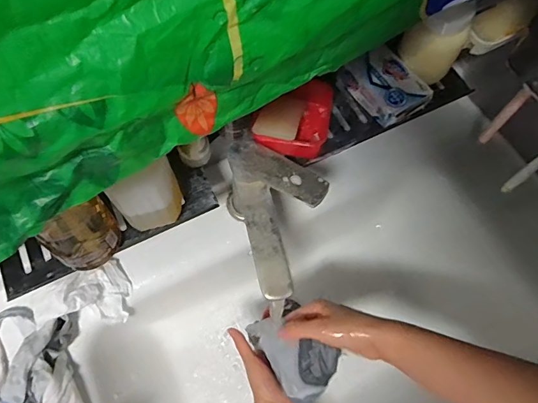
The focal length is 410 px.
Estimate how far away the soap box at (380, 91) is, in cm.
49.0
